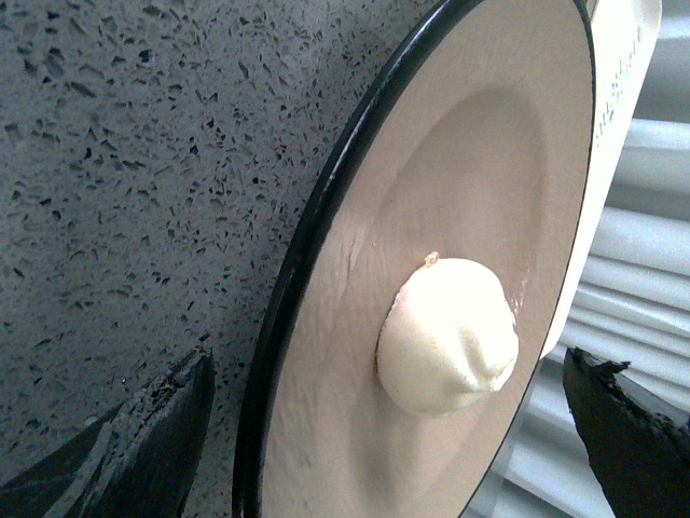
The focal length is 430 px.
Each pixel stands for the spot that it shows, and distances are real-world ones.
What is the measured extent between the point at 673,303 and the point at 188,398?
1.898ft

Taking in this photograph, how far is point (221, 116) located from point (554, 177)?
0.166 metres

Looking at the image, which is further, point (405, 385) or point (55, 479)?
point (405, 385)

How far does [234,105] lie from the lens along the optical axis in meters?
0.106

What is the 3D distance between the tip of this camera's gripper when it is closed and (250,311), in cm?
4.8

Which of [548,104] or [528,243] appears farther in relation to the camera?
[528,243]

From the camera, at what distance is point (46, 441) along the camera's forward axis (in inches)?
3.67

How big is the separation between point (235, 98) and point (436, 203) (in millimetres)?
84

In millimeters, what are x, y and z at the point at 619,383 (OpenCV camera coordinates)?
(54, 24, 84)

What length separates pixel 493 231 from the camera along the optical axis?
8.22 inches

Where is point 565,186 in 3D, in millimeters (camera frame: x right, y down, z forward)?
(109, -39, 212)

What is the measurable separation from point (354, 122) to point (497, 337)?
9.4 centimetres

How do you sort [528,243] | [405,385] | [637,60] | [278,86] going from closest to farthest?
[278,86], [405,385], [528,243], [637,60]

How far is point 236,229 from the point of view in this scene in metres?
0.117

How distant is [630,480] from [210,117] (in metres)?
0.116

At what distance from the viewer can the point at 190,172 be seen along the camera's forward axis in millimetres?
102

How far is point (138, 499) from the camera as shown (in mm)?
70

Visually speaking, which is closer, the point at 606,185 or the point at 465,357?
the point at 465,357

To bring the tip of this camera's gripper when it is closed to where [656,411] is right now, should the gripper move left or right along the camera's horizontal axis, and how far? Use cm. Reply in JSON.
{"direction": "right", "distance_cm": 4.8}

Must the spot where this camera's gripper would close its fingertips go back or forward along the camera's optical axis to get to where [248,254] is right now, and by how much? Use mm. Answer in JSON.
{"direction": "forward", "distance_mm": 23}

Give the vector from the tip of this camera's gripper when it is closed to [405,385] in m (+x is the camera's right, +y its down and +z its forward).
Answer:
(0.012, 0.017, 0.040)

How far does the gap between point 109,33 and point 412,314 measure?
107 millimetres

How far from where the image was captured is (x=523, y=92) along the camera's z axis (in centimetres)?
14.7

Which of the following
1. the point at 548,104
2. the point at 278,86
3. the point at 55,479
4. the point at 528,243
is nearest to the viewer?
the point at 55,479

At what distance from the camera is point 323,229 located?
69mm

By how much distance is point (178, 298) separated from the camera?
0.109 m

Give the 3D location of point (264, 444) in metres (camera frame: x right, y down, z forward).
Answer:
(-0.014, 0.031, 0.075)
